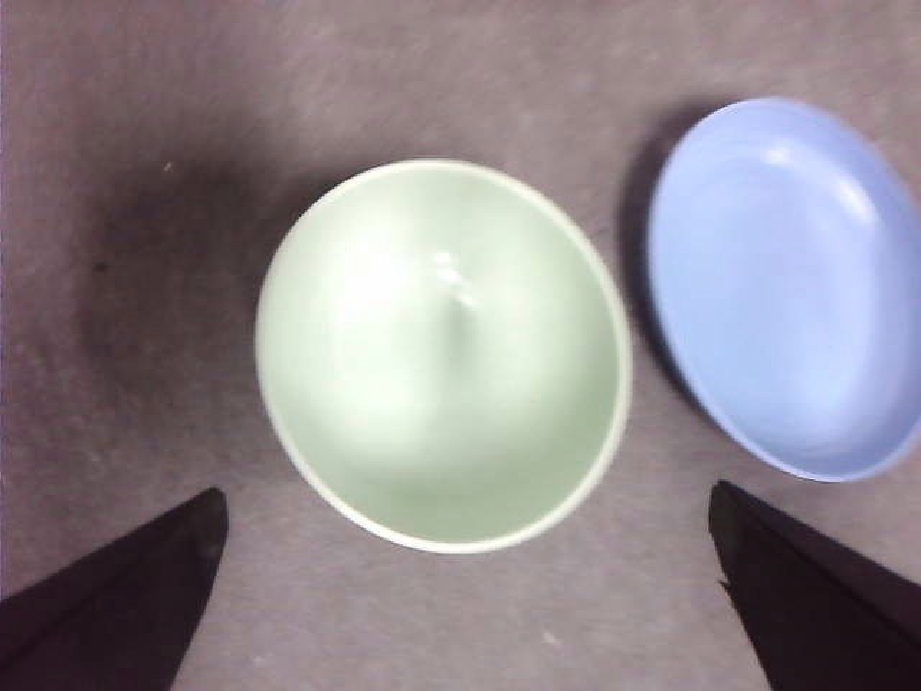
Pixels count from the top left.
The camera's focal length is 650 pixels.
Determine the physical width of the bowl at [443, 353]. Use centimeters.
The estimated width of the bowl at [443, 353] is 13.8 cm.
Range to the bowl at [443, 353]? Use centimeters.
Looking through the camera, the bowl at [443, 353] is about 27.7 cm away.
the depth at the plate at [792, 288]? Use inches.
From where the picture was taken, the plate at [792, 288] is about 14.0 in away.
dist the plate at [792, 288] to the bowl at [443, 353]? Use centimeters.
The actual distance between the plate at [792, 288] and the bowl at [443, 353] is close to 20.5 cm.
